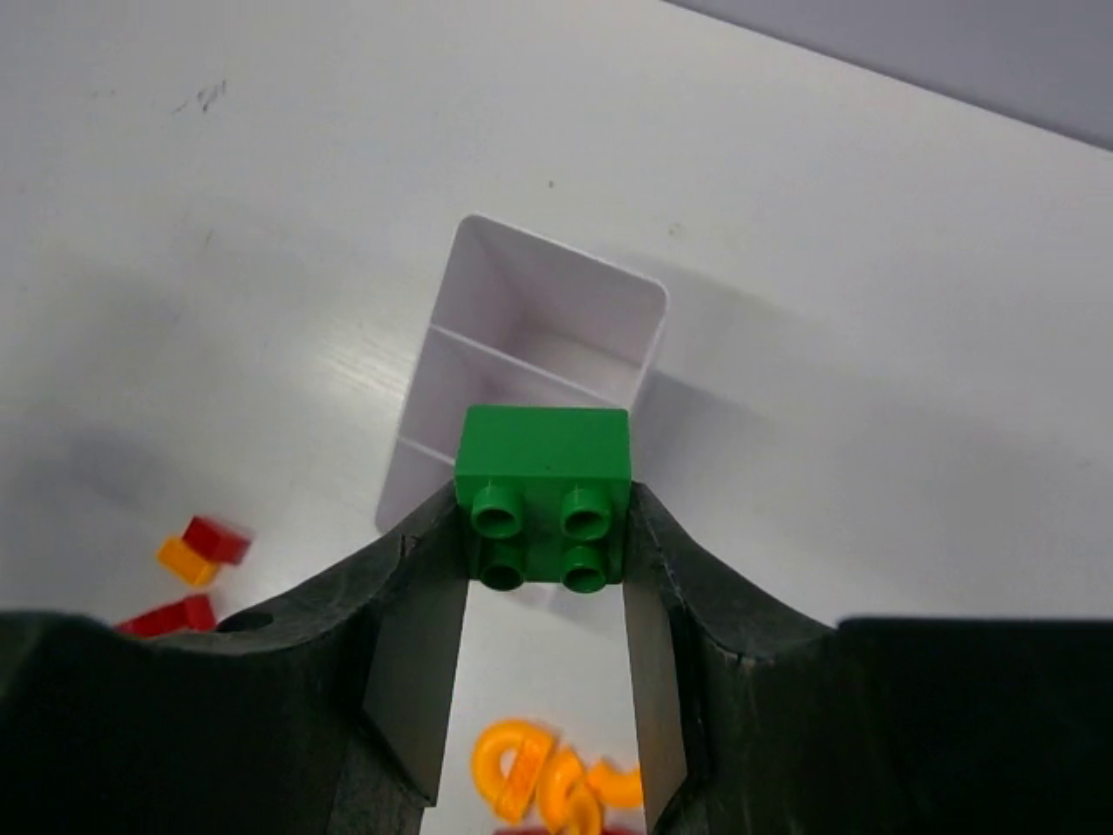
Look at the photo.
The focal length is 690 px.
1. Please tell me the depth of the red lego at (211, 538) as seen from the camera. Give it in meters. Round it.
Roughly 0.39 meters.
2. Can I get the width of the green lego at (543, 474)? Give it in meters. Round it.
Just about 0.03 meters.
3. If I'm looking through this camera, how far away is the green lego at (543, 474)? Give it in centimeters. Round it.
It's roughly 13 centimeters from the lens.
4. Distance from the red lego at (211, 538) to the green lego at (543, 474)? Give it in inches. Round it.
That's roughly 13 inches.
